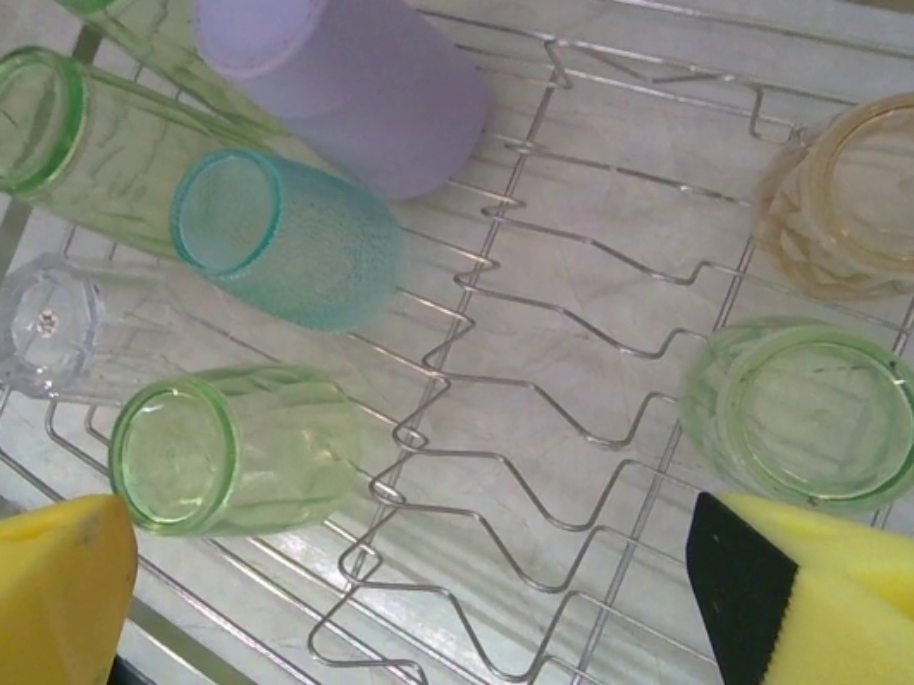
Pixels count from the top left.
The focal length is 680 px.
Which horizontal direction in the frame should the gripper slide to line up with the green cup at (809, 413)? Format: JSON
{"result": "right"}
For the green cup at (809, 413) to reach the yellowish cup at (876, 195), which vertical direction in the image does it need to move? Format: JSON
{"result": "up"}
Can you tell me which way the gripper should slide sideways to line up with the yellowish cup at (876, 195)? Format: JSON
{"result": "right"}
